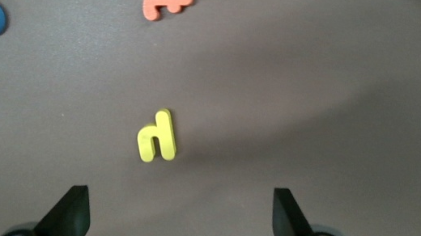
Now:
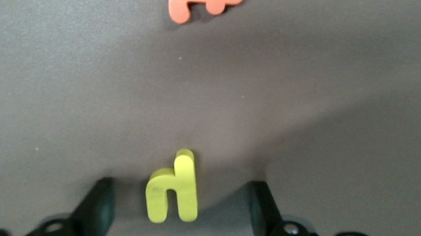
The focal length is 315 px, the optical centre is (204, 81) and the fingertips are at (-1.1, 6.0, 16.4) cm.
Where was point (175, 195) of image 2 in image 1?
[158, 141]
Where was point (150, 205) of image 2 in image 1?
[142, 149]
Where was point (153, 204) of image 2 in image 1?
[143, 148]
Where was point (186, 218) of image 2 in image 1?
[167, 157]
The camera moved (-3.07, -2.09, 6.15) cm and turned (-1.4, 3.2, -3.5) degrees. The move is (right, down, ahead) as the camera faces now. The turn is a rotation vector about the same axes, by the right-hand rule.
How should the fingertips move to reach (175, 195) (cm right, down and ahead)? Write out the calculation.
Match in image 1: (158, 141)
Lens distortion: small
Without the rotation = (158, 141) rotated by (1.4, -3.2, 3.5) degrees = (137, 130)
Shift in y = 130 - 195 = -65 px
Pixels from centre = 130 - 81 = 49 px
Depth = (focal length * move down - pixels from centre * move ahead) / shift = (315 * (-2.09) - 49 * 6.15) / (-65) = (-658.35 - 301.35) / (-65) = -959.7 / (-65) = 14.8 cm
Right of the camera = (x - centre x) * depth / focal length = (175 - 204) * 14.8 / 315 = -1.4 cm
Down from the camera = (y - centre y) * depth / focal length = (195 - 81) * 14.8 / 315 = 5.4 cm
From the fingertips = (right, down, depth) - fingertips = (-1.4, 5.4, 14.8) - (-1.1, 6.0, 16.4) = (-0.3, -0.6, -1.6) cm
Would the fingertips close on that exact spot? yes
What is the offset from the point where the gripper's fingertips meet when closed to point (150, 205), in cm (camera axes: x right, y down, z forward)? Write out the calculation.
Match in image 1: (142, 149)
Lens distortion: small
Without the rotation = (142, 149) rotated by (1.4, -3.2, 3.5) degrees = (120, 137)
Shift in y = 137 - 205 = -68 px
Pixels from centre = 137 - 81 = 56 px
Depth = (focal length * move down - pixels from centre * move ahead) / shift = (315 * (-2.09) - 56 * 6.15) / (-68) = (-658.35 - 344.4) / (-68) = -1002.75 / (-68) = 14.7 cm
Right of the camera = (x - centre x) * depth / focal length = (150 - 204) * 14.7 / 315 = -2.5 cm
Down from the camera = (y - centre y) * depth / focal length = (205 - 81) * 14.7 / 315 = 5.8 cm
From the fingertips = (right, down, depth) - fingertips = (-2.5, 5.8, 14.7) - (-1.1, 6.0, 16.4) = (-1.4, -0.2, -1.7) cm
Would the fingertips close on that exact spot? yes
